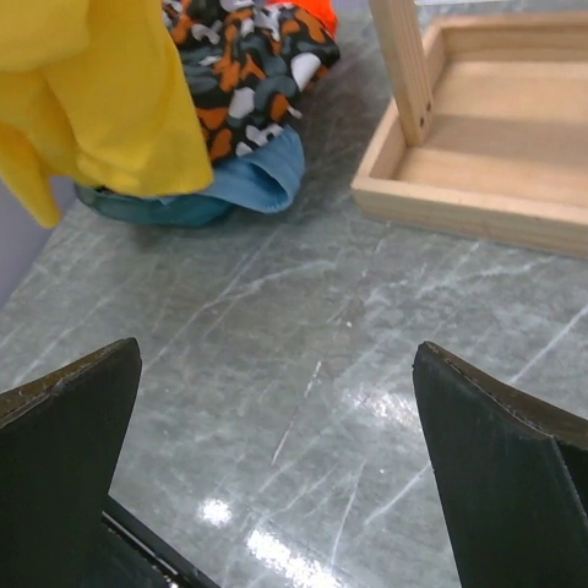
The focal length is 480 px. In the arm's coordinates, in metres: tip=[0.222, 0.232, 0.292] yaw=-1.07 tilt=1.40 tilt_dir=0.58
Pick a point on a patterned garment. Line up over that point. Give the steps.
Patterned garment: at (251, 60)
Spot straight below the gripper: (435, 478)
Offset right in the image ≈ -0.092 m
Offset up in the image ≈ 0.351 m
Image right, in the arm's axes = (cos(yaw), sin(yaw)) = (cos(-1.07), sin(-1.07)) = (0.480, -0.877)
Image up, in the arm's axes = (-sin(yaw), cos(yaw)) = (0.877, 0.480)
Move = offset right * image right + offset up * image up = -0.092 * (0.480, -0.877) + 0.351 * (0.877, 0.480) = (0.264, 0.249) m
Goal = tip + move = (0.222, 0.232) + (0.264, 0.249) = (0.486, 0.481) m
Distance to move = sqrt(0.264^2 + 0.249^2) = 0.363 m
Lined up before moving (within 0.02 m)? 0.363 >= 0.02, so no
